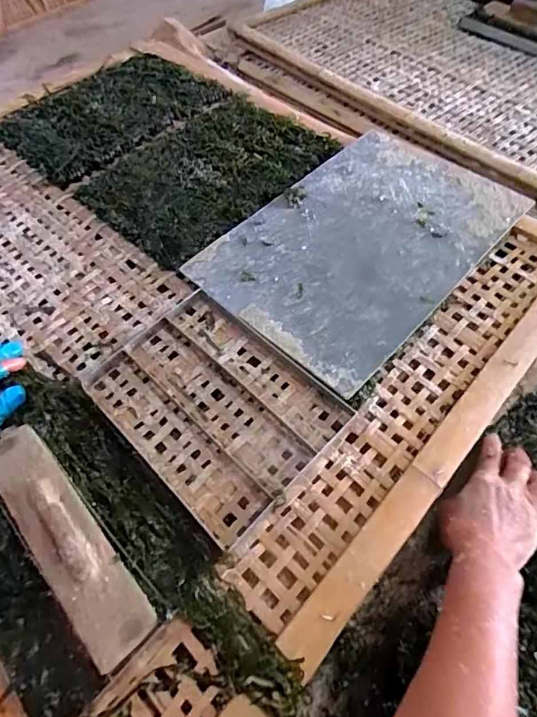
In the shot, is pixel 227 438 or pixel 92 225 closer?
pixel 227 438

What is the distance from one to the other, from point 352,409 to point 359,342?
0.079m

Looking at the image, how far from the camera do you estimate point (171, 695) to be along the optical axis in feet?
1.277

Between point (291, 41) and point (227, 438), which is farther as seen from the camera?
point (291, 41)

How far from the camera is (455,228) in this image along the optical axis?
601 mm

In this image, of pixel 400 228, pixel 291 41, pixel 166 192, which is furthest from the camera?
pixel 291 41

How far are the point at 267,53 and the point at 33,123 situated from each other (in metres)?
0.533

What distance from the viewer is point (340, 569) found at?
16.45 inches

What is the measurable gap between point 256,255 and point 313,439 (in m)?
0.251

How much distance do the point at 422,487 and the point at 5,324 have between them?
0.528 meters

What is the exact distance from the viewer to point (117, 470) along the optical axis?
0.473 m

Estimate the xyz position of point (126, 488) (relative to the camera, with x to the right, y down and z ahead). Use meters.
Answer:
(-0.137, 0.123, 0.459)

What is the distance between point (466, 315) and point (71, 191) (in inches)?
23.76

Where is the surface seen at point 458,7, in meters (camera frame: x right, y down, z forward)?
(0.452, -0.833, 1.030)

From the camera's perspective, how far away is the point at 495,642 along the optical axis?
34.0cm

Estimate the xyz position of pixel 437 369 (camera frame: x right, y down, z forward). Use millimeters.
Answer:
(190, 11, 523)

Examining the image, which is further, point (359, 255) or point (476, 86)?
point (476, 86)

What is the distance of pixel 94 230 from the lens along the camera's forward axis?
661mm

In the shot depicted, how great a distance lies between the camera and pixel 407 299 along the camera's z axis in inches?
21.57

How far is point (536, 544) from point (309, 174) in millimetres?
540

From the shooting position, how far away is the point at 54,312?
59.2 cm

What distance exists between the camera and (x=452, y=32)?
97.3 centimetres

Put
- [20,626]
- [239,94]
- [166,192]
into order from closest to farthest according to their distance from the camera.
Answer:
[20,626]
[166,192]
[239,94]
